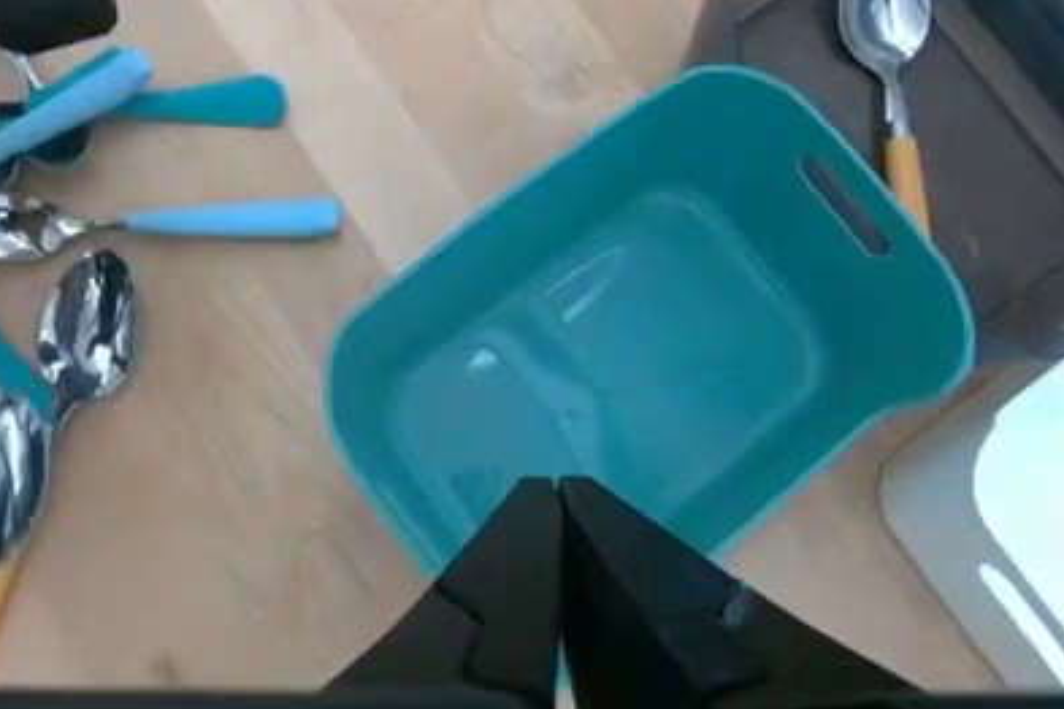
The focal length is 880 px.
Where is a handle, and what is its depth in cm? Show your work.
Location: (274, 217)
Endpoints: (123, 217), (339, 217)
Span in the image = 339 - 123 = 216 px
Physical span ≈ 9.1 cm
Depth = focal length × physical span / span in the image = 880 × 9.1 / 216 = 37.1 cm
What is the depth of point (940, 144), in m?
0.395
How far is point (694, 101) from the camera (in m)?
0.323
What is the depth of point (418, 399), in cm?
36.3
